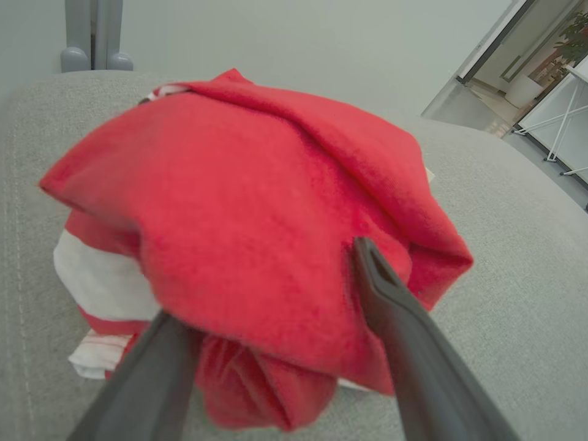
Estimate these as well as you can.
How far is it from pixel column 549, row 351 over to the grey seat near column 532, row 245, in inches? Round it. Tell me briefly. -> Somewhere around 7 inches.
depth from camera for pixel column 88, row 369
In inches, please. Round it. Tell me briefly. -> Approximately 5 inches.
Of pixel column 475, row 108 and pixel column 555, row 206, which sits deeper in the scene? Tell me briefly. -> Pixel column 475, row 108 is deeper.
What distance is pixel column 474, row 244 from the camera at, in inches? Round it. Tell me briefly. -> Close to 13 inches.
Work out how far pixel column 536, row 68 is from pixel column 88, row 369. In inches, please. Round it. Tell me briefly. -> Straight line: 213 inches.
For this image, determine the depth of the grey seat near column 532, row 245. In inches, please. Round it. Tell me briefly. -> Looks like 16 inches.
